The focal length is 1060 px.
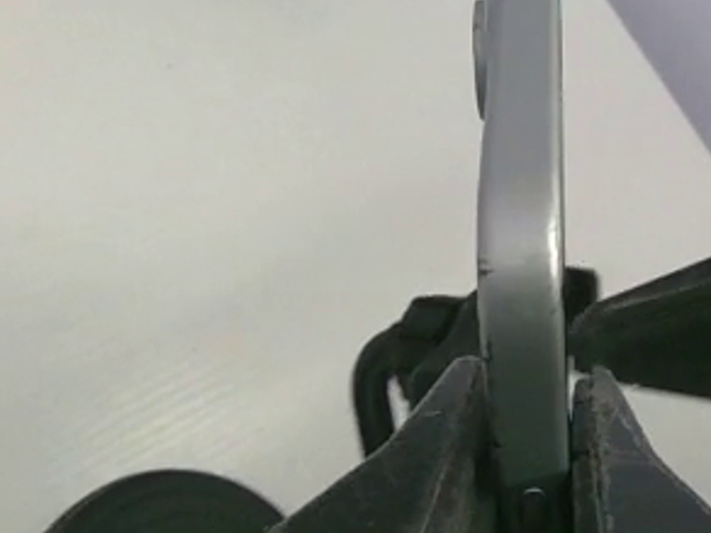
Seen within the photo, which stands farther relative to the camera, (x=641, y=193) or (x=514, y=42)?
(x=641, y=193)

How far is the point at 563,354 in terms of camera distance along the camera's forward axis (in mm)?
103

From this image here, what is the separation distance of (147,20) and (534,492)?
1.529ft

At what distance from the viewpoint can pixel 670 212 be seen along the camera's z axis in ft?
2.299

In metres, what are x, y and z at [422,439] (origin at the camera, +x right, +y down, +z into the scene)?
(0.007, 0.018, 0.110)

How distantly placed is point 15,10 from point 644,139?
1.368ft

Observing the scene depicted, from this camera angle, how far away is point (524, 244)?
0.101 m

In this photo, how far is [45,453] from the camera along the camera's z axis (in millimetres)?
409

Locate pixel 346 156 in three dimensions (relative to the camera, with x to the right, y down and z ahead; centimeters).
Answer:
(-0.2, -5.7, 56.2)

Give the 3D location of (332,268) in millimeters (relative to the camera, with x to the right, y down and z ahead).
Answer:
(-9, 1, 521)

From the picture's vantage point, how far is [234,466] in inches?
17.50

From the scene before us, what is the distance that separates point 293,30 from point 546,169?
49.6 centimetres

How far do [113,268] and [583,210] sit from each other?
304 mm

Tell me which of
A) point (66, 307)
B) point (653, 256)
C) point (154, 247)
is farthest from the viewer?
point (653, 256)

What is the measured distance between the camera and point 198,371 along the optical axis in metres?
0.457

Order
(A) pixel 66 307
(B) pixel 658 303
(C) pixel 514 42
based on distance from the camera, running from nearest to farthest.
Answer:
(C) pixel 514 42 → (B) pixel 658 303 → (A) pixel 66 307

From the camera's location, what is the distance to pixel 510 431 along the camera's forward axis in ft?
0.347

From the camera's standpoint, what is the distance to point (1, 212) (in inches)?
17.62

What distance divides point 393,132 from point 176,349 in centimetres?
19.5

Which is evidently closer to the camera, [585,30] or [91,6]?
[91,6]

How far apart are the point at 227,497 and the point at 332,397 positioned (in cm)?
7.7

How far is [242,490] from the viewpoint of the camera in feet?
1.408
